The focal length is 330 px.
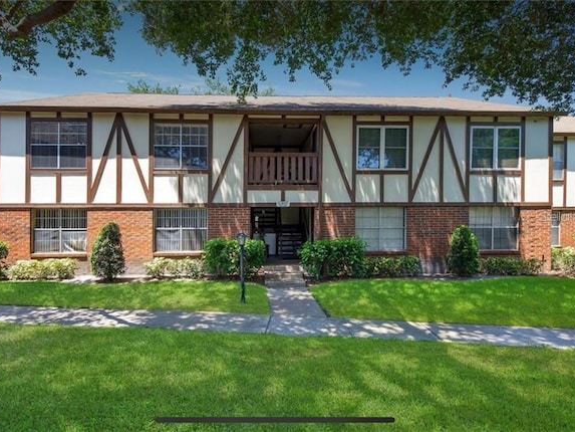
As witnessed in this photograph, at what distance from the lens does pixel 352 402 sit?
388cm

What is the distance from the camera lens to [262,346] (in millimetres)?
5628

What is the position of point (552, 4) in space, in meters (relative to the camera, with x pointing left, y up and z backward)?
(-5.58, 4.46, -7.28)

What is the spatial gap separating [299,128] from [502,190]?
8.28m

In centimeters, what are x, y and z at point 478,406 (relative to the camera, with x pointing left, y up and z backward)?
(-219, -219, -393)

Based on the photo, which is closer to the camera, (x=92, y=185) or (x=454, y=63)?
(x=454, y=63)

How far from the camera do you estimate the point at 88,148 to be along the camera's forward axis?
11.8 metres

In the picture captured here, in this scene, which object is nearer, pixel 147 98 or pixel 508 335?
pixel 508 335

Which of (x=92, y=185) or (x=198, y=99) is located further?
(x=198, y=99)

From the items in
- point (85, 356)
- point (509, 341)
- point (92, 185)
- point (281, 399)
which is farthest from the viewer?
point (92, 185)

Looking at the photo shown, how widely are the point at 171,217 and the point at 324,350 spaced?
28.7 feet

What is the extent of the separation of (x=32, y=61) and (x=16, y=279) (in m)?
7.02

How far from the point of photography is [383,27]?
8284 millimetres

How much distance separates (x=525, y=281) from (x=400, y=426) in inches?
381

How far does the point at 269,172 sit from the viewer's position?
12498 mm

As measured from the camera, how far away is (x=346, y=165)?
12727 millimetres

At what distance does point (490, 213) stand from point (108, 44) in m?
14.4

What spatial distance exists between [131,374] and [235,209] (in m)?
8.27

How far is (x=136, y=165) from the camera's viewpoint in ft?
39.4

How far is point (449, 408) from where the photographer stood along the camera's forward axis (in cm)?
386

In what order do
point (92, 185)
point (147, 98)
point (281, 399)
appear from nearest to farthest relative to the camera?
point (281, 399) < point (92, 185) < point (147, 98)

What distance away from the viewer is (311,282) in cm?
1112

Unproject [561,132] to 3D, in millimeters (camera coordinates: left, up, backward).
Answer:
(-13277, 4069, -16756)
